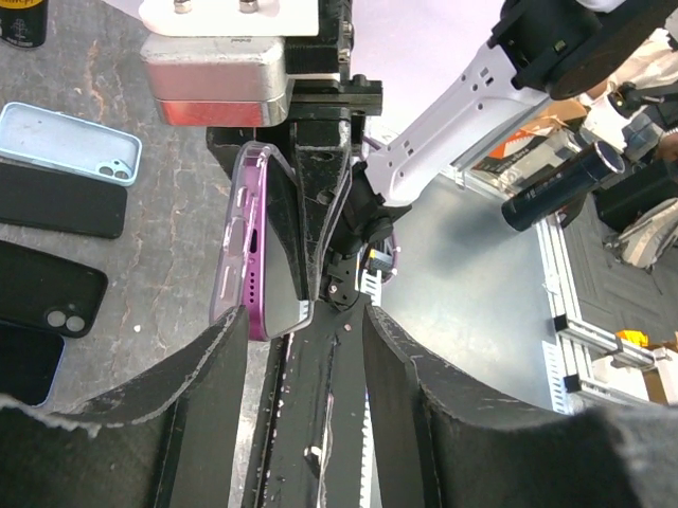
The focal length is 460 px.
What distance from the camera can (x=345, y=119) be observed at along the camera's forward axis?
0.183 metres

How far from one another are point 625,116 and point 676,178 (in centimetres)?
202.0

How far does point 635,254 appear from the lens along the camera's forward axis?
116.61 inches

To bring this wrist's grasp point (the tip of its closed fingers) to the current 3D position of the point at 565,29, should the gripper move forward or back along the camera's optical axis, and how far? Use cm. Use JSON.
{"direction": "forward", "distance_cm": 22.1}

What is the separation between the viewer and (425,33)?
0.717m

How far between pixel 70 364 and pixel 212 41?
406mm

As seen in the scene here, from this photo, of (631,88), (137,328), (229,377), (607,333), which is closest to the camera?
(229,377)

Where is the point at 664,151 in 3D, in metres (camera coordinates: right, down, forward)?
(2.188, -0.690, 3.205)

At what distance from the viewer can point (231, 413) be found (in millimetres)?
112

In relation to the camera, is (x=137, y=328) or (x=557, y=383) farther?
(x=557, y=383)

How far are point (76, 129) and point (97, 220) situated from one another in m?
0.130

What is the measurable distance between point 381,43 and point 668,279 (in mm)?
3274

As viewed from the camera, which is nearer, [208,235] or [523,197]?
[208,235]

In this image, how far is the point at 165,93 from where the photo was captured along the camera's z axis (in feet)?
0.436

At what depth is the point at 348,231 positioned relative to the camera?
59.6 cm

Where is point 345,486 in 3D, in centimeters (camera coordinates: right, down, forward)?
(0.7, 26.0, 51.0)

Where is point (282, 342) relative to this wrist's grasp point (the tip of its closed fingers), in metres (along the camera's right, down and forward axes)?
(-0.059, 0.089, 0.408)

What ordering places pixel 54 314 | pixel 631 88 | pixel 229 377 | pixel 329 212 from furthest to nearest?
pixel 631 88 → pixel 54 314 → pixel 329 212 → pixel 229 377

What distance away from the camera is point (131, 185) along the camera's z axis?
0.542m

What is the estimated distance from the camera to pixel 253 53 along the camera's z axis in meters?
0.124

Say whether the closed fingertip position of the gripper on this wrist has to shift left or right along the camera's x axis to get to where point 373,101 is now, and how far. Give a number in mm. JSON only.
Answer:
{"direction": "right", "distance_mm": 25}

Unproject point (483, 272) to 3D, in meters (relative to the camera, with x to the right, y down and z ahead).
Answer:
(0.251, 0.033, 0.819)

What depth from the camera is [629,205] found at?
3014mm

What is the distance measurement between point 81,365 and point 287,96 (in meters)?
0.401

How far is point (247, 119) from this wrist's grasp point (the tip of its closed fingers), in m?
0.064

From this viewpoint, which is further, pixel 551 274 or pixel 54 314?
pixel 551 274

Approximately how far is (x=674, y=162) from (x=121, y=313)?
3.568 metres
